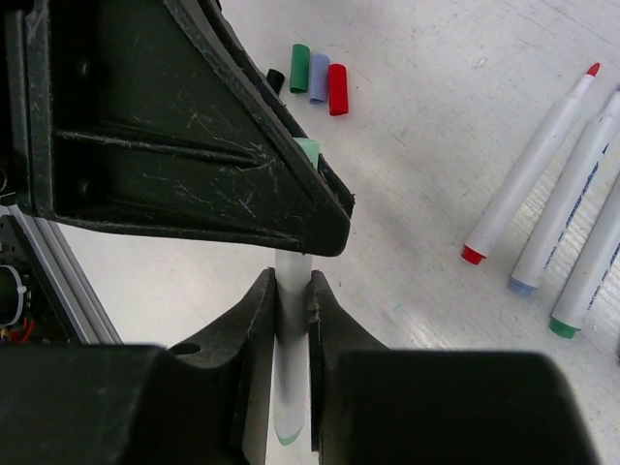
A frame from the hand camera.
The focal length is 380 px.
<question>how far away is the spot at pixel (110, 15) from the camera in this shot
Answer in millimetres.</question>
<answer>91</answer>
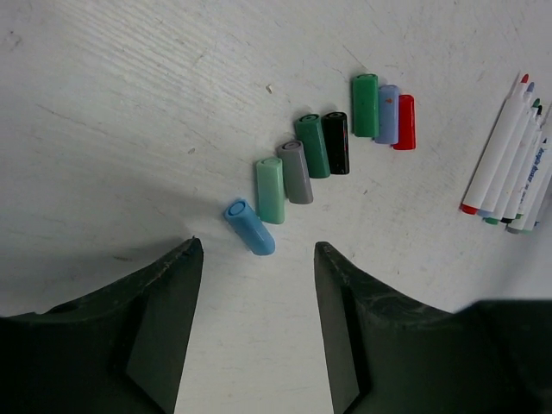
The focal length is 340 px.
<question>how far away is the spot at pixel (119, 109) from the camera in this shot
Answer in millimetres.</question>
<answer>118</answer>
